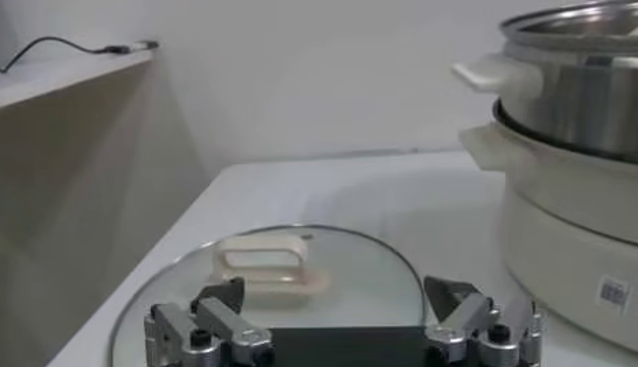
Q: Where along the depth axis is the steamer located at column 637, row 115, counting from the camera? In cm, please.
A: 25.8 cm
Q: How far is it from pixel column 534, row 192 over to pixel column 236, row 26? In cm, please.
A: 53.2 cm
